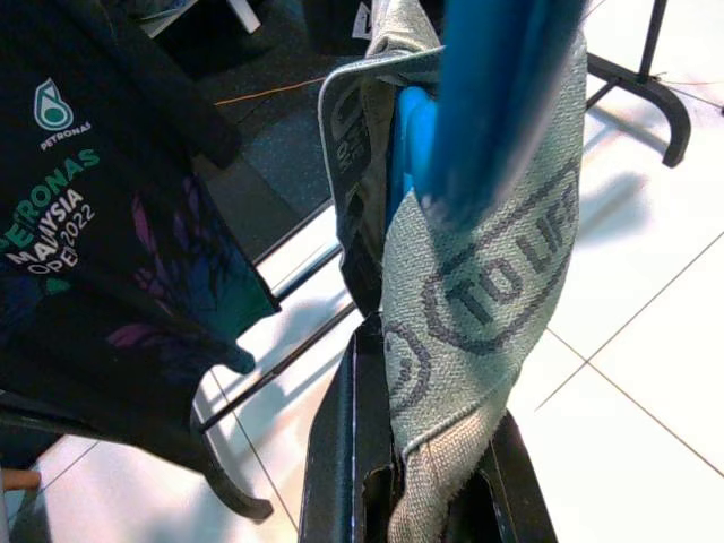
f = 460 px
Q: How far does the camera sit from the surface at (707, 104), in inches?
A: 36.3 inches
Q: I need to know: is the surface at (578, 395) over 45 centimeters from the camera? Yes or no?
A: yes
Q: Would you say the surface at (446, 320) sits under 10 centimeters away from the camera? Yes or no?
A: yes
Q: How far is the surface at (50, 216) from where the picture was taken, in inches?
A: 17.7 inches
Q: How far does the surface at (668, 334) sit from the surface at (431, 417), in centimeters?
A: 84.9 centimeters
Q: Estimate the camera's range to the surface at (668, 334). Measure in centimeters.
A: 74.7 centimeters
